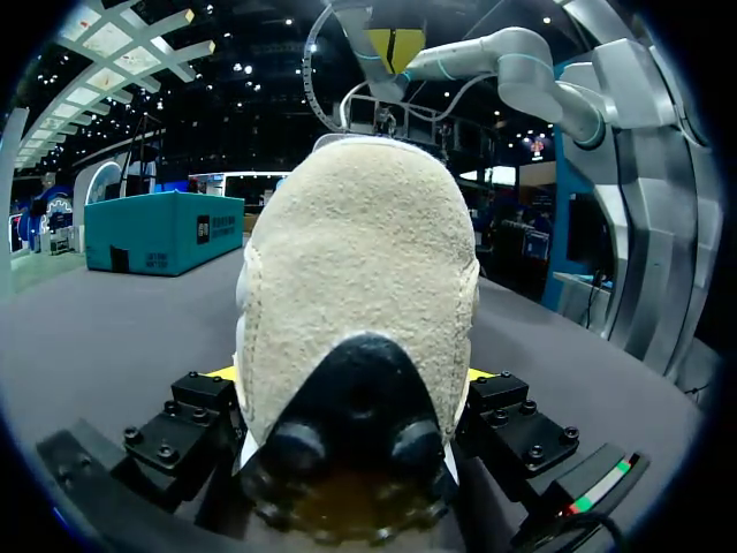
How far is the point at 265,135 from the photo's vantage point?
12.541ft

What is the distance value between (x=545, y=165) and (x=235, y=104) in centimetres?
533.4

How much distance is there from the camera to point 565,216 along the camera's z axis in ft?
4.84

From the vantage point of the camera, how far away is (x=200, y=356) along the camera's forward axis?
0.15m

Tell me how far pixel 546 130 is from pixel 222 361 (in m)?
4.00

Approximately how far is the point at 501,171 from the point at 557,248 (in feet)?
4.66

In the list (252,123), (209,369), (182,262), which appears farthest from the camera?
(252,123)

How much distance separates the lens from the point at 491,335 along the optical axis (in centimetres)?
22.6

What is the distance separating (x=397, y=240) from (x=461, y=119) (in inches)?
115.94

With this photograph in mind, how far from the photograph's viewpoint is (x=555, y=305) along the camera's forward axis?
5.343 feet

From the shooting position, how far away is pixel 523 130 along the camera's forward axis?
2.38 meters

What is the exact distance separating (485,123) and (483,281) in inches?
119.22

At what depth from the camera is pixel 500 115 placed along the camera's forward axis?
7.618ft

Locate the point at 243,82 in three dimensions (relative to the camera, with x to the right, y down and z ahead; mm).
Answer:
(-2025, -3349, 2850)

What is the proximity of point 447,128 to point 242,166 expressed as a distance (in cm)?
368.3

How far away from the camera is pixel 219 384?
2.64 inches

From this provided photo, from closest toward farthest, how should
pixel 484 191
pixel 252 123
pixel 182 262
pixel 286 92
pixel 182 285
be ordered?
pixel 182 285
pixel 182 262
pixel 484 191
pixel 286 92
pixel 252 123

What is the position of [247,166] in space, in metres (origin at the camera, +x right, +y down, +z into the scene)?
(-2.161, -2.081, 3.953)

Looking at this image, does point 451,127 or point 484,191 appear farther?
point 484,191

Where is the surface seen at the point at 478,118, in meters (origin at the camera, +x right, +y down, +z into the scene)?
(1.499, -2.004, 2.355)

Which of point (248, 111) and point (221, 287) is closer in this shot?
point (221, 287)

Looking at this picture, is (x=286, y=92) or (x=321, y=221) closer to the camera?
(x=321, y=221)

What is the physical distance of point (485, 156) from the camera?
2.31 m
